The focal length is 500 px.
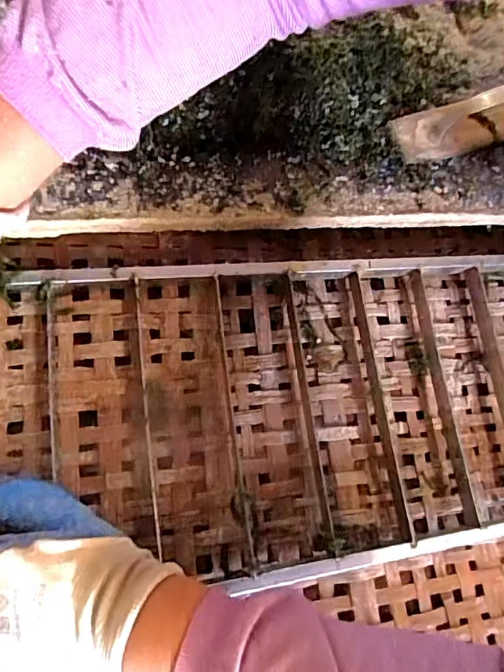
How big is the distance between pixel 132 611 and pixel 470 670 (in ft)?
0.580

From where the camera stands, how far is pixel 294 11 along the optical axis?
27.9cm

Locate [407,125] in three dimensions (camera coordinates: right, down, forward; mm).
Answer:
(148, -200, 463)

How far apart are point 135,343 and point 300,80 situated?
26.1cm

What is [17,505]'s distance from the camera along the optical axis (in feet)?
1.051

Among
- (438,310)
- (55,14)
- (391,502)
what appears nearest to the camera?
(55,14)

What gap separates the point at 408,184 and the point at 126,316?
283mm

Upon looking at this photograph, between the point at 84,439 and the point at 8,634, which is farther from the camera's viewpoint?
the point at 84,439

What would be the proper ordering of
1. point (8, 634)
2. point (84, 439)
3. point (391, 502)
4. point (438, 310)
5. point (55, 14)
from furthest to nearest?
point (438, 310) > point (391, 502) > point (84, 439) > point (8, 634) > point (55, 14)

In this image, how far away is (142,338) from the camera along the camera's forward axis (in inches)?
15.97

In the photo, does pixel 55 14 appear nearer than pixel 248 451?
Yes

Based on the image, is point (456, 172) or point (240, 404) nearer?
point (240, 404)

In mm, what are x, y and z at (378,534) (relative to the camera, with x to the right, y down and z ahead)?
(103, 161, 404)

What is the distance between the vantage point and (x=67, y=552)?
297 millimetres

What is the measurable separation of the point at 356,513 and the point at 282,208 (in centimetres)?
26.0

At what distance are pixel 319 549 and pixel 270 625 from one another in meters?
0.130

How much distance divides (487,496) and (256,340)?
0.819 ft

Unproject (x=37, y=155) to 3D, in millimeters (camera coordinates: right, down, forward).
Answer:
(-113, -96, 268)

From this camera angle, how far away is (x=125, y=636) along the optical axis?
0.274m

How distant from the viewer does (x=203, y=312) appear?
422mm

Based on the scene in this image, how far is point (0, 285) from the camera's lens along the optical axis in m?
0.374

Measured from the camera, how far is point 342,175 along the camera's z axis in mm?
449

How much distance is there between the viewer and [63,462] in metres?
0.371
